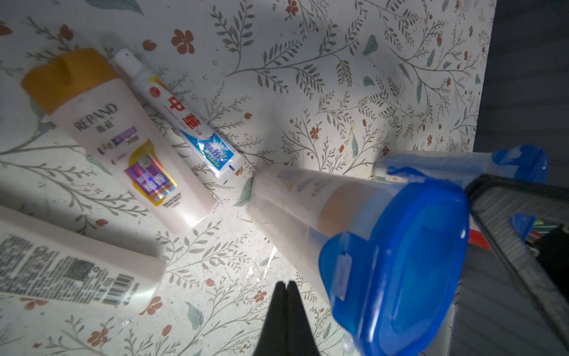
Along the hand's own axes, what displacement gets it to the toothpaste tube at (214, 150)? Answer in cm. Measured from the fingertips in the gripper's own frame, the toothpaste tube at (214, 150) lies 5.7cm to the left, 3.3cm up and 9.5cm forward.
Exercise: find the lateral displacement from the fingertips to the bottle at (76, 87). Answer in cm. Estimate: 11.3cm to the left.
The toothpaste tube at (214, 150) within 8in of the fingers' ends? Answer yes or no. Yes.
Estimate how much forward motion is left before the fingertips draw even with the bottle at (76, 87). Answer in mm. I'd say 56mm.
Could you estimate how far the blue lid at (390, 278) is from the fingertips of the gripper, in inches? The fingertips are 1.9in from the blue lid at (390, 278).
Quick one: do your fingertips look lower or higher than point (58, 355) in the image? The fingertips are higher in the image.
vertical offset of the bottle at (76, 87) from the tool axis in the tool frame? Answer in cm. The gripper's vertical error to the bottle at (76, 87), expressed in its own frame, is 8.1cm up.
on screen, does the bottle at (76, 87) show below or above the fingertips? The bottle at (76, 87) appears above the fingertips in the photo.
